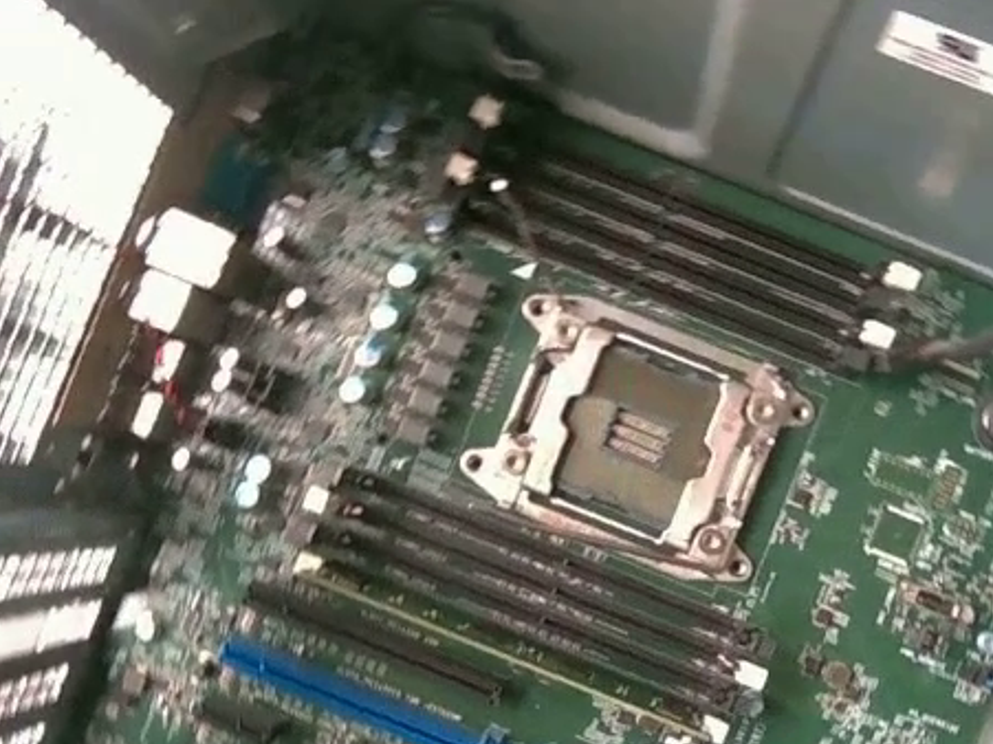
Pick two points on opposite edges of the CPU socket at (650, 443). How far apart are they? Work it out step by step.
Physical size: about 8.3 cm
Edge pixels: (519, 393), (755, 483)
Size in pixels = sqrt((755 - 519)^2 + (483 - 393)^2) = 253 px
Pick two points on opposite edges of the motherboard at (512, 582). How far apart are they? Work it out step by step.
Physical size: about 28.6 cm
Edge pixels: (169, 471), (978, 733)
Size in pixels = sqrt((978 - 169)^2 + (733 - 471)^2) = 850 px
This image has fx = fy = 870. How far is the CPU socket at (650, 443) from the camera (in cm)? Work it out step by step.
Distance from the camera = focal length * physical size / size in pixels = 870 * 8.3 / 253 = 28.5 cm
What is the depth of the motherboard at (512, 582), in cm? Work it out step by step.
Distance from the camera = focal length * physical size / size in pixels = 870 * 28.6 / 850 = 29.3 cm
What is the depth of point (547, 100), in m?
0.29
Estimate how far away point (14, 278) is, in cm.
22.3
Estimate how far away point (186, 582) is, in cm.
29.2
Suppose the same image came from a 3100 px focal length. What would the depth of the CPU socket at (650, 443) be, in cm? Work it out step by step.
Distance from the camera = focal length * physical size / size in pixels = 3100 * 8.3 / 253 = 101.7 cm
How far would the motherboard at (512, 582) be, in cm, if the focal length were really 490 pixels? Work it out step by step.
Distance from the camera = focal length * physical size / size in pixels = 490 * 28.6 / 850 = 16.5 cm
